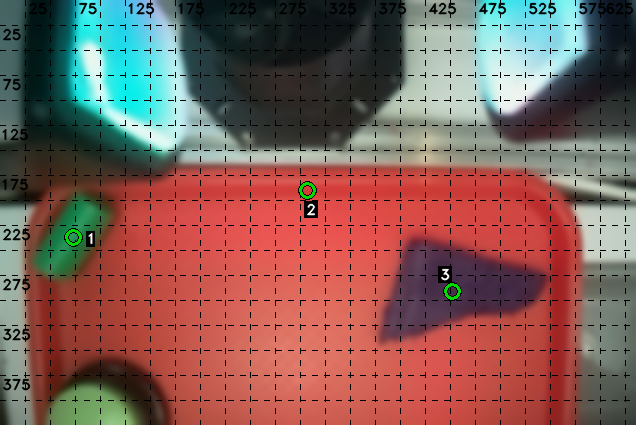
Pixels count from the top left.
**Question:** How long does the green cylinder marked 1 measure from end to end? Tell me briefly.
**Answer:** It comes to about 6.8 cm.

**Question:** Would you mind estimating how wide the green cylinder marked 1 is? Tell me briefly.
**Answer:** It measures about 3.4 cm.

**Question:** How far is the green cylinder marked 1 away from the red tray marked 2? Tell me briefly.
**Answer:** It's about 17.3 cm.

